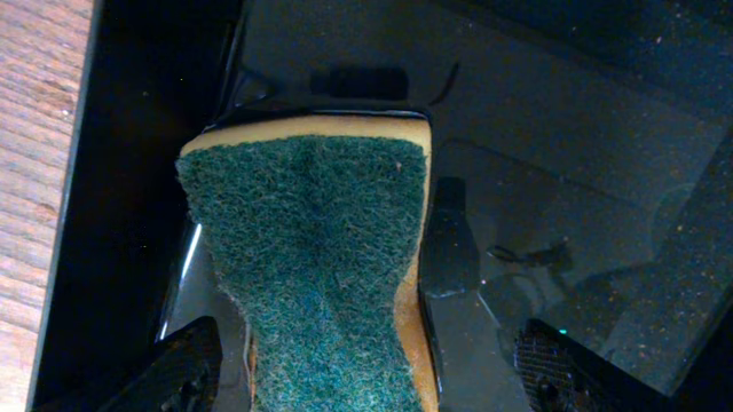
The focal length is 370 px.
Q1. how about point [205, 46], is it farther than 210 millimeters from the camera
(A) No
(B) Yes
A1. (A) No

Q2. Looking at this photo, is point [269, 73] farther from the camera than point [588, 355]?
(A) No
(B) Yes
A2. (B) Yes

Q3. Compute the depth of point [298, 55] in camera coordinates.
(A) 158 millimeters
(B) 97 millimeters
(C) 258 millimeters
A3. (B) 97 millimeters

Q4. Point [442, 220] — depth?
(A) 490 millimeters
(B) 183 millimeters
(C) 112 millimeters
(D) 299 millimeters
A4. (C) 112 millimeters

Q5. What is the distance between the camera and point [243, 136]?
(A) 79 millimeters
(B) 123 millimeters
A5. (A) 79 millimeters

Q6. What distance is there between point [588, 355] and point [370, 172]?
(A) 88 millimeters
(B) 55 millimeters
(C) 35 millimeters
A6. (B) 55 millimeters

Q7. What depth does the camera see point [370, 172] at?
(A) 78 millimeters
(B) 38 millimeters
A7. (A) 78 millimeters

Q8. What is the distance between point [298, 55] and point [205, 46], measured point to point?
(A) 23 millimeters
(B) 11 millimeters
(C) 5 millimeters
(D) 47 millimeters
A8. (A) 23 millimeters

